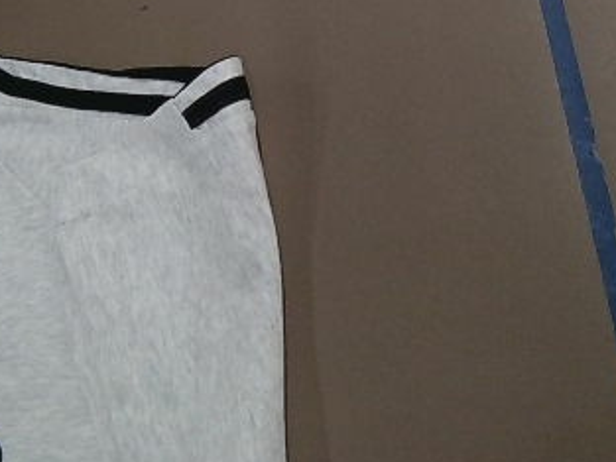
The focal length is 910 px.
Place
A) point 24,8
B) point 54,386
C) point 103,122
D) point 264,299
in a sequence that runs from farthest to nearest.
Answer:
point 24,8, point 103,122, point 54,386, point 264,299

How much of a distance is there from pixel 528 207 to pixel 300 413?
13.2cm

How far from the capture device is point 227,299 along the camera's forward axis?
1.381ft

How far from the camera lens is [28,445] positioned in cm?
43.8

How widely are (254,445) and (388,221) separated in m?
0.113

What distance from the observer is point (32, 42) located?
52.9 cm

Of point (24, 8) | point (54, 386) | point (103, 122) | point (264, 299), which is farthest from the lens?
point (24, 8)

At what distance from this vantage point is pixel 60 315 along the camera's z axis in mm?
456

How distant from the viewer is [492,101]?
1.354 feet

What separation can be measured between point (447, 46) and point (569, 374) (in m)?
0.162

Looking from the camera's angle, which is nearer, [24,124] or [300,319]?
[300,319]

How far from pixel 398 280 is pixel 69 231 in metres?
0.175

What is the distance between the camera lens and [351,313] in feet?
1.324

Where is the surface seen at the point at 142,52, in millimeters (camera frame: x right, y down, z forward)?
(-92, -99, 497)

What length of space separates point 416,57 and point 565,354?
156 mm

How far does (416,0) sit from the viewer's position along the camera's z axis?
17.49 inches

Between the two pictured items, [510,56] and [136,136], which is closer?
[510,56]

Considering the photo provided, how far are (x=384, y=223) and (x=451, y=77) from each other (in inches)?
3.02

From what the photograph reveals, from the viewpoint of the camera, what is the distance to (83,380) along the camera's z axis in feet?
1.434

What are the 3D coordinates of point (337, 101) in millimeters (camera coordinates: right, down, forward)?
(14, -64, 442)

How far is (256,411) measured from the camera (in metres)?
0.387

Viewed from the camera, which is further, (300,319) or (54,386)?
(54,386)

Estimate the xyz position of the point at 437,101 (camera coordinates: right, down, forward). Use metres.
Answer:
(0.061, -0.061, 0.422)
